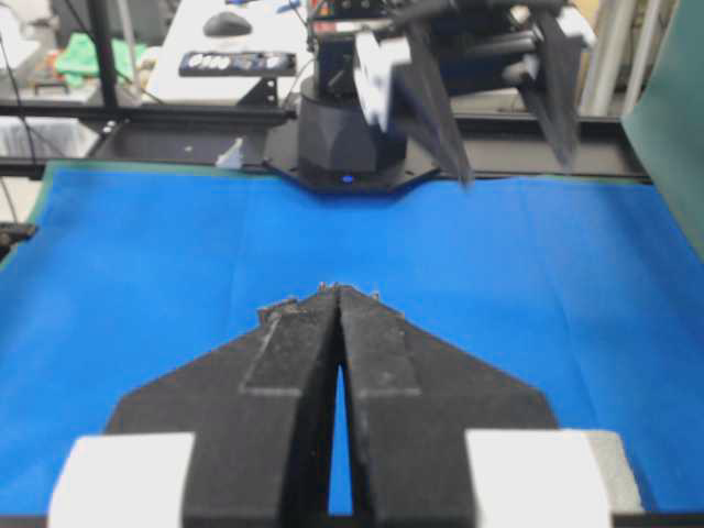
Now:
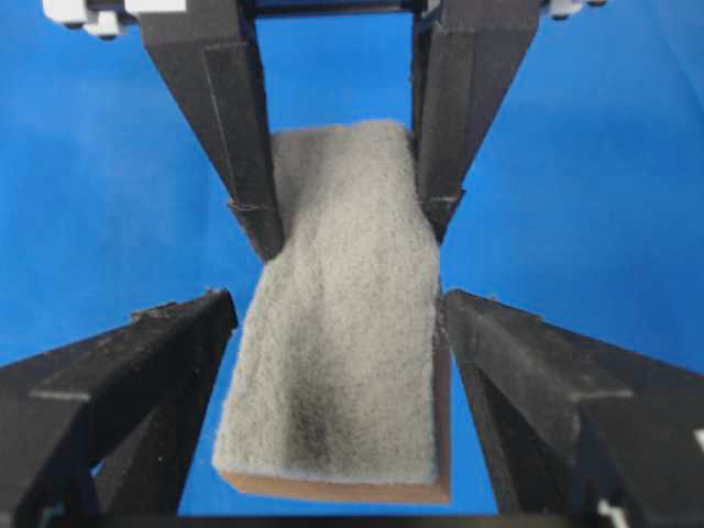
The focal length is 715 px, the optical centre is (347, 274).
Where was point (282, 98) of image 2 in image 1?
[282, 273]
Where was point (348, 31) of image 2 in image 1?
[332, 240]
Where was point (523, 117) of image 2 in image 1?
[446, 300]
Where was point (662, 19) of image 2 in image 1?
[544, 255]
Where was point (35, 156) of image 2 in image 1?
[103, 290]
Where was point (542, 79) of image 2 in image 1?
[461, 280]
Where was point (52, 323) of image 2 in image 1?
[103, 388]
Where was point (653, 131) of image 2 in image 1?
[533, 316]
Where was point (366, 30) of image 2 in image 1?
[345, 241]
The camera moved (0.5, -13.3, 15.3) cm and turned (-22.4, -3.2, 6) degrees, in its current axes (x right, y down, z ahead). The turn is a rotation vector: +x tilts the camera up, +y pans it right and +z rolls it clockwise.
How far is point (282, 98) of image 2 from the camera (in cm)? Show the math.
Match in image 1: (282, 273)
Lens distortion: small
With the camera's turn undone = (282, 273) rotated by (22.4, 3.2, -6) degrees = (304, -15)
Shift in y = -15 − 98 = -113 px
Pixels from centre = -15 − 274 = -289 px
Depth = (focal length × move down − pixels from centre × move ahead) ÷ shift = (715 × (-13.3) − (-289) × 15.3) ÷ (-113) = (-9509.5 − (-4421.7)) ÷ (-113) = -5087.8 ÷ (-113) = 45.0 cm
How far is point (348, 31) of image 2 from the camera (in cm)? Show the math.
Match in image 1: (332, 240)
Lens distortion: small
With the camera's turn undone = (332, 240) rotated by (22.4, 3.2, -6) degrees = (353, -61)
Shift in y = -61 − 31 = -92 px
Pixels from centre = -61 − 274 = -335 px
Depth = (focal length × move down − pixels from centre × move ahead) ÷ shift = (715 × (-13.3) − (-335) × 15.3) ÷ (-92) = (-9509.5 − (-5125.5)) ÷ (-92) = -4384 ÷ (-92) = 47.7 cm
